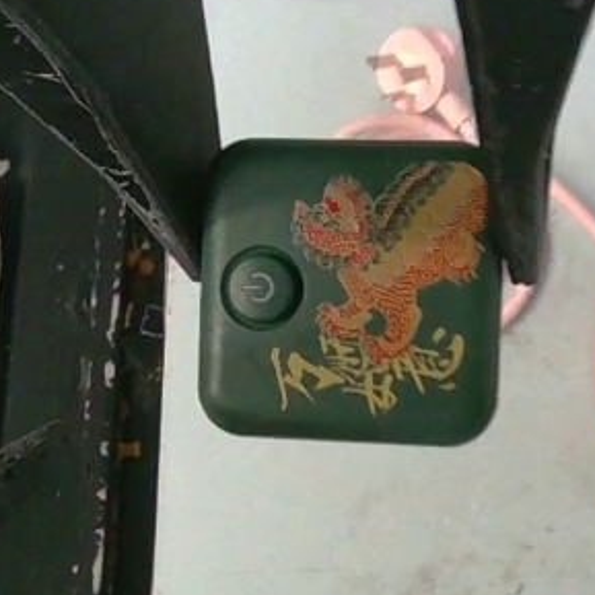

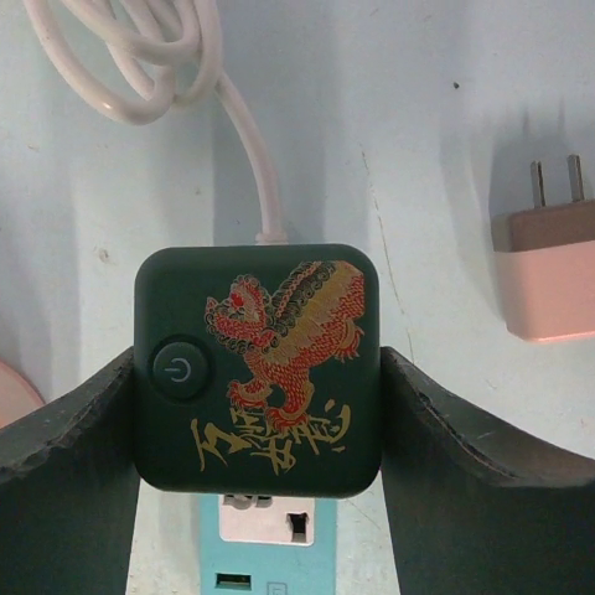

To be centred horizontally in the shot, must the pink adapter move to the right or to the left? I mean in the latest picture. left
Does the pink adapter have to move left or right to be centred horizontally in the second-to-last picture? left
